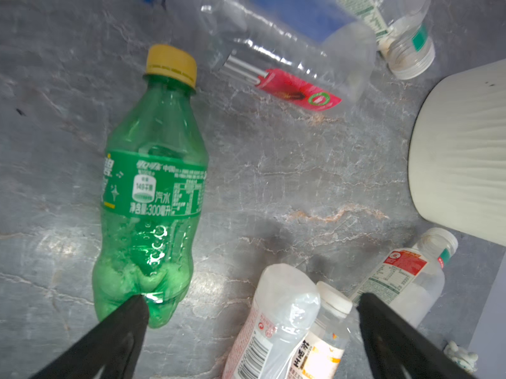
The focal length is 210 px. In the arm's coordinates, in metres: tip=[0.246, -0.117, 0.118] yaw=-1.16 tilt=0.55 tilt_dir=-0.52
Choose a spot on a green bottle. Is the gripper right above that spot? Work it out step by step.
Green bottle: pixel (150, 183)
Going straight down, the gripper lands at: (191, 230)
Gap right in the picture ≈ -0.033 m
Gap up in the picture ≈ 0.049 m
Picture right, in the arm's axes = (cos(yaw), sin(yaw)) = (cos(-1.16), sin(-1.16)) = (0.399, -0.917)
Picture up, in the arm's axes = (-sin(yaw), cos(yaw)) = (0.917, 0.399)
Move = gap right * picture right + gap up * picture up = -0.033 * (0.399, -0.917) + 0.049 * (0.917, 0.399) = (0.032, 0.050) m
New position = tip + move = (0.246, -0.117) + (0.032, 0.050) = (0.278, -0.067) m
Distance to move = sqrt(0.032^2 + 0.050^2) = 0.059 m
Lined up (within 0.02 m)? 0.059 >= 0.02, so no
